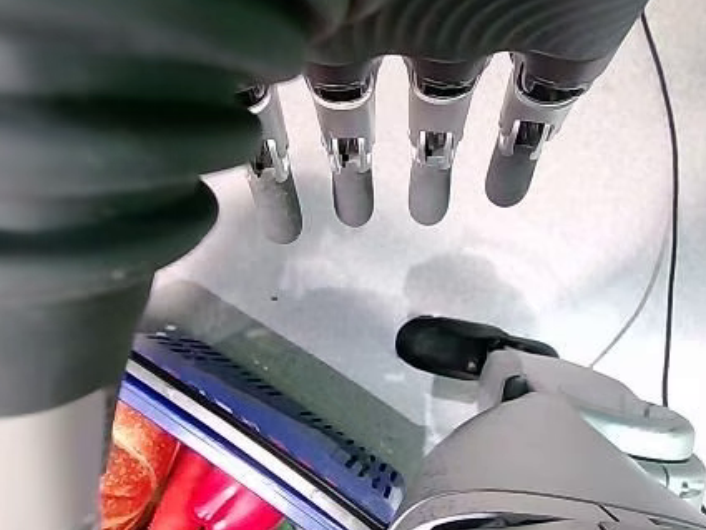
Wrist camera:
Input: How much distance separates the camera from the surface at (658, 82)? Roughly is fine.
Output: 23 inches
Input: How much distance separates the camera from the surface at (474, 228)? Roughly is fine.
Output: 25 inches
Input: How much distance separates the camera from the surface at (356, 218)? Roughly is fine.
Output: 8 inches
